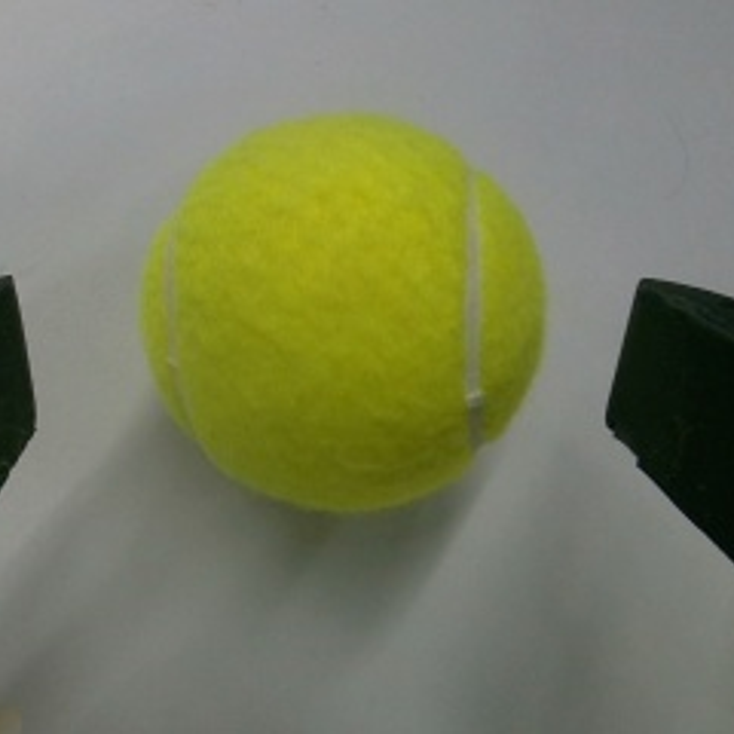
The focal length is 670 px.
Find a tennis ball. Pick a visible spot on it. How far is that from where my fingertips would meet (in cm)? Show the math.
Where the fingertips would meet: pixel (307, 338), depth: about 10.8 cm
Tennis ball: pixel (344, 282), depth: about 8.3 cm
Forward = object depth - fingertip depth = 8.3 - 10.8 = -2.5 cm
Right of the fingertips: about 0.4 cm
Down from the fingertips: about -0.6 cm
Straight-line distance = sqrt(forward^2 + right^2 + down^2) = sqrt((-2.5)^2 + 0.4^2 + (-0.6)^2) = 2.6 cm
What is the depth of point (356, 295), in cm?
8.3
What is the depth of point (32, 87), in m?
0.17
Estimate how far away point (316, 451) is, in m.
0.09
